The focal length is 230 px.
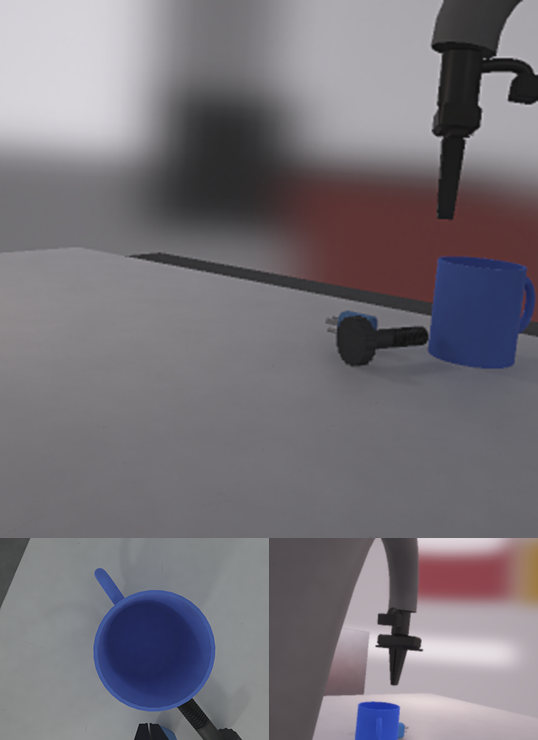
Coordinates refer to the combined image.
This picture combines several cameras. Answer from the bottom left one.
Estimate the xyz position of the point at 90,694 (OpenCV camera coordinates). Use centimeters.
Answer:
(-5.1, 6.5, 27.0)

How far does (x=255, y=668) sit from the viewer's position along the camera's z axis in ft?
0.905

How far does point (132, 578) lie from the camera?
261 millimetres

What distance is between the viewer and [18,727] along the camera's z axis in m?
0.270

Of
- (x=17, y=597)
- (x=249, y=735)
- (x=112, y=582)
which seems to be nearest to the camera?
(x=112, y=582)

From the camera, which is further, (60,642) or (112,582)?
(60,642)

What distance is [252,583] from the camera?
267 mm

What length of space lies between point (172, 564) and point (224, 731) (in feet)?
0.655

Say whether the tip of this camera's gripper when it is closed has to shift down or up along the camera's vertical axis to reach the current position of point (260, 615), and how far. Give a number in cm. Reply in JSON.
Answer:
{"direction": "up", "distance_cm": 8.2}

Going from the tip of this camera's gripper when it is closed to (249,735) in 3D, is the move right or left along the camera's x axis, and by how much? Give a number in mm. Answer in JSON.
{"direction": "right", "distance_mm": 133}

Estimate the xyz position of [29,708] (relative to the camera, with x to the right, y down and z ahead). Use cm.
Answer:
(-12.2, 8.1, 26.9)

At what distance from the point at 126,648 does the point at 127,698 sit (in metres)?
0.094

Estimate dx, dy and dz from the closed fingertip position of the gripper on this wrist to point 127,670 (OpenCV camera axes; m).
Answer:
(-0.016, -0.019, 0.136)

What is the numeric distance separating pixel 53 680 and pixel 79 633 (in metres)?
0.062

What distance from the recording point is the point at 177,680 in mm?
211

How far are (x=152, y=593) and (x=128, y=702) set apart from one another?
0.080 metres

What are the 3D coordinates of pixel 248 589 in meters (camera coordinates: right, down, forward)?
(0.132, -0.057, 0.267)

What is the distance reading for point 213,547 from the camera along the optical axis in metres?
0.261

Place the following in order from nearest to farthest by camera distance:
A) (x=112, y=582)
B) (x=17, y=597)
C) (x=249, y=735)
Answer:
(x=112, y=582)
(x=17, y=597)
(x=249, y=735)

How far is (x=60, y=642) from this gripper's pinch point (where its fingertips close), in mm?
170

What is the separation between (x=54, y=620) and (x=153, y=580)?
4.75 inches

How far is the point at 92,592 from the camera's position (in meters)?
0.260

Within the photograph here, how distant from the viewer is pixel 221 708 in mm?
279

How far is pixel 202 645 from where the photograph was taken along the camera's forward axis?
0.619ft

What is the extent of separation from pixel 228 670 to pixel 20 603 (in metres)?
0.251

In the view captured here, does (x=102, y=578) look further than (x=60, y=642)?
No
